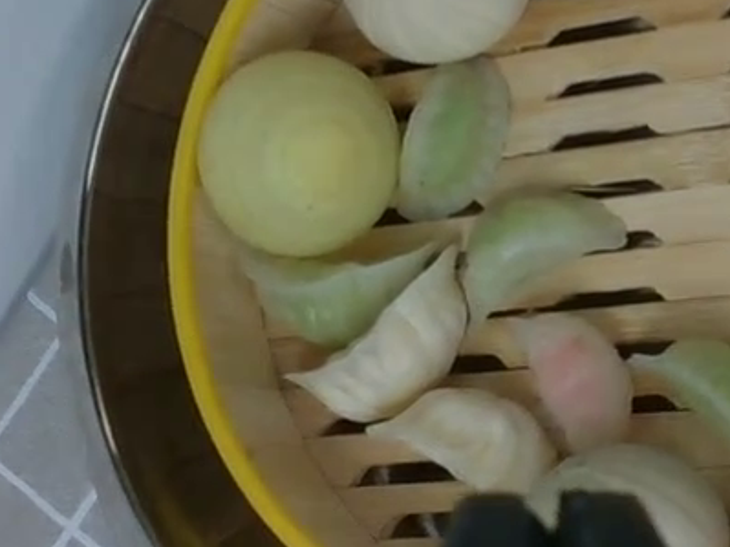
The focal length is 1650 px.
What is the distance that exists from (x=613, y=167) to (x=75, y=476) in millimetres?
204

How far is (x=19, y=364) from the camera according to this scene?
520mm

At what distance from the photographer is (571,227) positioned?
392 millimetres

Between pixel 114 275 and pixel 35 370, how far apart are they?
0.362ft

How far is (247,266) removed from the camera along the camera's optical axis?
416 millimetres

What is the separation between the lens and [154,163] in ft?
1.397

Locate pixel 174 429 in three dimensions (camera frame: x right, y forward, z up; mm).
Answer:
(-46, 411, -38)

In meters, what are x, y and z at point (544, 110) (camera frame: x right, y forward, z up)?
(0.044, 0.406, 0.040)

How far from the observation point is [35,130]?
0.487 m

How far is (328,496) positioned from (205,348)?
0.152ft

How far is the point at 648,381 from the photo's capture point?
377 millimetres

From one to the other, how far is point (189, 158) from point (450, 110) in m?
0.065

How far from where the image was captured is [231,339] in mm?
408

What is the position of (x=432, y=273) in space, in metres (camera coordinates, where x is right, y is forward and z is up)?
(0.016, 0.398, 0.000)

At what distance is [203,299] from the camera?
0.409m

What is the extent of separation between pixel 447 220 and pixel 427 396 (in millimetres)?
45

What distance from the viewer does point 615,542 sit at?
0.345ft
